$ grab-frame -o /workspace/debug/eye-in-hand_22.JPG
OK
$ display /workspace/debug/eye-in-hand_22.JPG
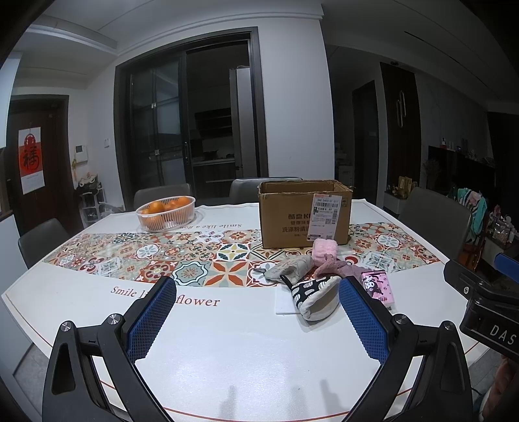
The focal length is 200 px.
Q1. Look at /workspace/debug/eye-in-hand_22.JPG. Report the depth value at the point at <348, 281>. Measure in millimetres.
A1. 100 millimetres.

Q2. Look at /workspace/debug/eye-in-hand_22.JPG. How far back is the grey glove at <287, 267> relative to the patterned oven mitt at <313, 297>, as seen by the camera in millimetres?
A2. Roughly 112 millimetres farther from the camera.

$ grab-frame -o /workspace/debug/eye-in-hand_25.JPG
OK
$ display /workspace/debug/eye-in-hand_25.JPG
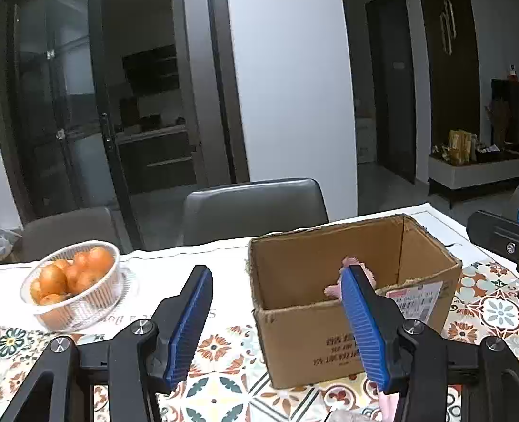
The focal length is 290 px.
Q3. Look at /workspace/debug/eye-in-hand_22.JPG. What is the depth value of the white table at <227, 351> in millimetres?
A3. That's 243 millimetres.

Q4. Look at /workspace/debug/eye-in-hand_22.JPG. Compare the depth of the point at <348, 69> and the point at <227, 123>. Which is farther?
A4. The more distant is the point at <227, 123>.

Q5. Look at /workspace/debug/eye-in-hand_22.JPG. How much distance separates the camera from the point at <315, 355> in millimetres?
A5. 225 millimetres from the camera.

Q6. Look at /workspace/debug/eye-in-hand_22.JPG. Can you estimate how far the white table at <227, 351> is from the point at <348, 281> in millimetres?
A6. They're about 231 millimetres apart.

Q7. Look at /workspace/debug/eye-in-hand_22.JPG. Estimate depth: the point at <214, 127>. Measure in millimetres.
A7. 3461 millimetres, roughly.

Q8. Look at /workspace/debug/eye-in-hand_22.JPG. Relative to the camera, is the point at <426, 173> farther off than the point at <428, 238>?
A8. Yep.

